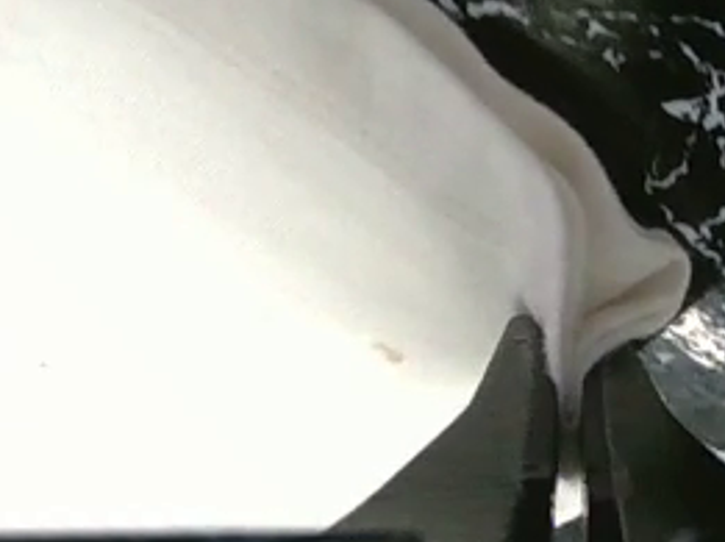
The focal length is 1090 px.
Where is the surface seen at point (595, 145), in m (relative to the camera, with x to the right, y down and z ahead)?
(0.028, -0.015, 0.128)

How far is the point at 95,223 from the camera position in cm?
16.5

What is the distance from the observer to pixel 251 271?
6.26 inches

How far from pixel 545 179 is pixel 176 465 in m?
0.095

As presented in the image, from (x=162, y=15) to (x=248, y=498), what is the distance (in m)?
0.090

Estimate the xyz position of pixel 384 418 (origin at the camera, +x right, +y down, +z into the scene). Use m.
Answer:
(0.004, 0.022, 0.167)

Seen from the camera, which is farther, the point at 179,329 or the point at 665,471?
the point at 179,329

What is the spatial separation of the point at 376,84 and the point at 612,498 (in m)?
0.064

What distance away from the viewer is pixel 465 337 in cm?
15.1

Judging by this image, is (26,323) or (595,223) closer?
(595,223)

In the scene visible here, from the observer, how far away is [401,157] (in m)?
0.137

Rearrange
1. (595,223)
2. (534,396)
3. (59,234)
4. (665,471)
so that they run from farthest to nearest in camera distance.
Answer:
(59,234) → (595,223) → (534,396) → (665,471)

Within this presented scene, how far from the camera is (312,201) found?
0.147m

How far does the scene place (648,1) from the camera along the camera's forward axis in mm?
113

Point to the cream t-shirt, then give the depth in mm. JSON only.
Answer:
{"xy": [101, 140], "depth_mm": 155}

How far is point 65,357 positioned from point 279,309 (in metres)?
0.045

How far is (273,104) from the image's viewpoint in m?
0.140

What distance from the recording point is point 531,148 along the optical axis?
129mm
